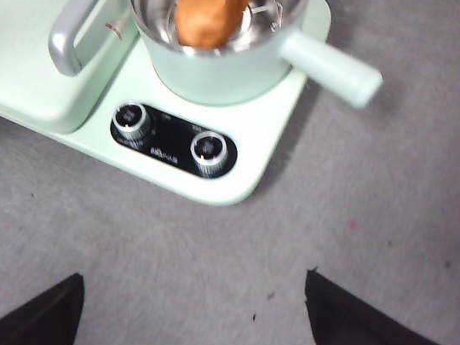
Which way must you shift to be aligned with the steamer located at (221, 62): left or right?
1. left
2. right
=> 2
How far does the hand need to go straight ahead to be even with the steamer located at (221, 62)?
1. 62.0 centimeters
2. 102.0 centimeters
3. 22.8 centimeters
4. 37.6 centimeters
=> 3
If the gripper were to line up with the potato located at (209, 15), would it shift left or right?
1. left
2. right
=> 2
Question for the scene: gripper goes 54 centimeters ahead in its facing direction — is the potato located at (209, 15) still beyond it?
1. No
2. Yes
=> 1
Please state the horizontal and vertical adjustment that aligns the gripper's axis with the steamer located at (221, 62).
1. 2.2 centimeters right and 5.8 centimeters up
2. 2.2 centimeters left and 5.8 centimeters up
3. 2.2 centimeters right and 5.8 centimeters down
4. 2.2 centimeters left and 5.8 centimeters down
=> 1
